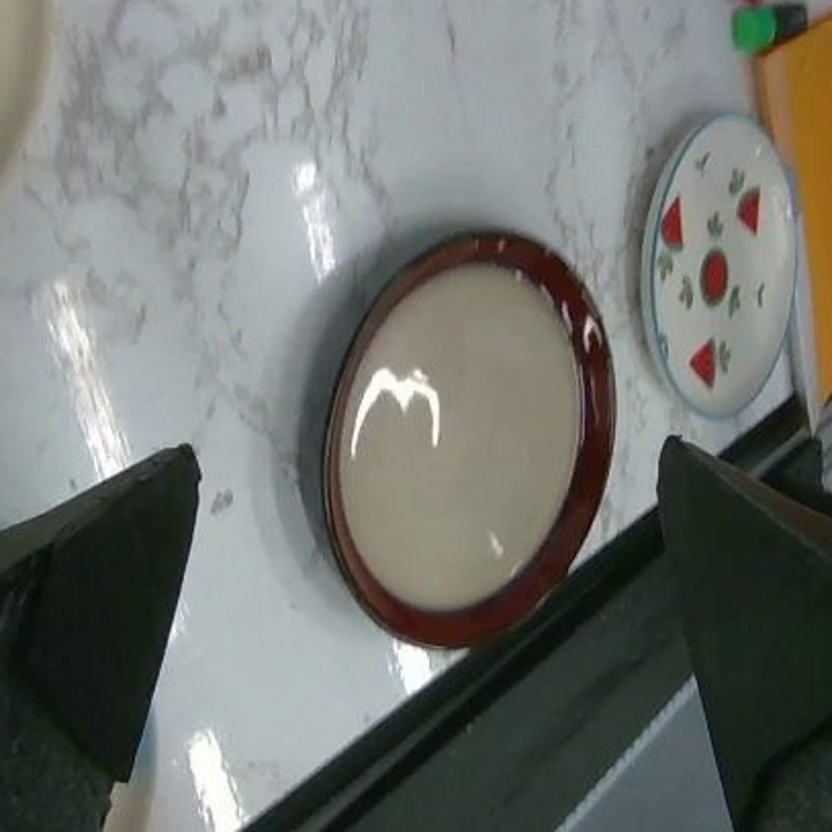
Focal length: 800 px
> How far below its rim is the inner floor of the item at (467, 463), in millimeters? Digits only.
19
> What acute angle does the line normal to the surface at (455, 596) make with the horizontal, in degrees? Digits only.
67
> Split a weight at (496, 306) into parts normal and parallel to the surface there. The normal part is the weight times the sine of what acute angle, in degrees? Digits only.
71
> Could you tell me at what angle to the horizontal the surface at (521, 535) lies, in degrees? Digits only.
15
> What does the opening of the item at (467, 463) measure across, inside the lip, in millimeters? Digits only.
187
